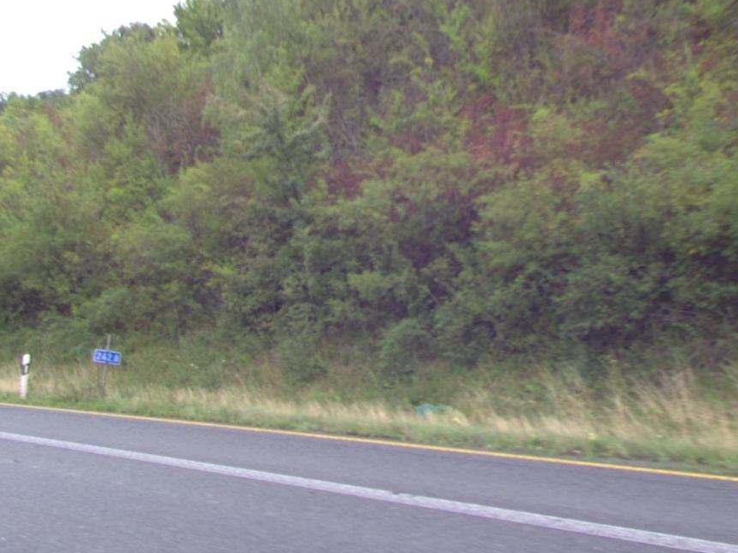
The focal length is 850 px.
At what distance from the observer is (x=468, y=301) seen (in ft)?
49.0

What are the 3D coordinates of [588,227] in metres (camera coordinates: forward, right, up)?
(15.78, 4.09, 0.88)

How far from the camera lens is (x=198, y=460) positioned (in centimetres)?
1001

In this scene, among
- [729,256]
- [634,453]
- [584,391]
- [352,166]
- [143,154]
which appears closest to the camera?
[634,453]

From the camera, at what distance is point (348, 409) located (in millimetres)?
14868

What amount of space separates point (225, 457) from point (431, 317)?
642 cm

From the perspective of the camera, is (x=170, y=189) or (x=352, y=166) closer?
(x=352, y=166)

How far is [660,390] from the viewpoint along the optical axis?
12181 mm

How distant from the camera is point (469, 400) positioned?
13.6m

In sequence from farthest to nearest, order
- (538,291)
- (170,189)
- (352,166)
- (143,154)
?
1. (143,154)
2. (170,189)
3. (352,166)
4. (538,291)

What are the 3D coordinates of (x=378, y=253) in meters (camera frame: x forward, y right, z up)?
(17.07, 0.21, 0.45)

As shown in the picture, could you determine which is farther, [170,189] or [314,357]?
[170,189]

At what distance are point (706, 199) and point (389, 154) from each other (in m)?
9.79

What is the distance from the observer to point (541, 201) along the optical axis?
14.8 m

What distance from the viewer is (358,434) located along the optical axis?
12.2 meters

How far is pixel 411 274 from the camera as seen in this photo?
15.9 metres

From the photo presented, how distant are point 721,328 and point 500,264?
3.61 m

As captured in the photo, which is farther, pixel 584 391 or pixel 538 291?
pixel 538 291

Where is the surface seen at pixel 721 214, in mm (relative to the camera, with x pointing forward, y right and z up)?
(11552, 4819, 825)

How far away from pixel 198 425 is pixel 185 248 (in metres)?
7.87

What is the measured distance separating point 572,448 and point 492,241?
529 centimetres

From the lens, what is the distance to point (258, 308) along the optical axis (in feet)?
62.5

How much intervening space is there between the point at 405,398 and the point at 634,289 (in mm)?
4144
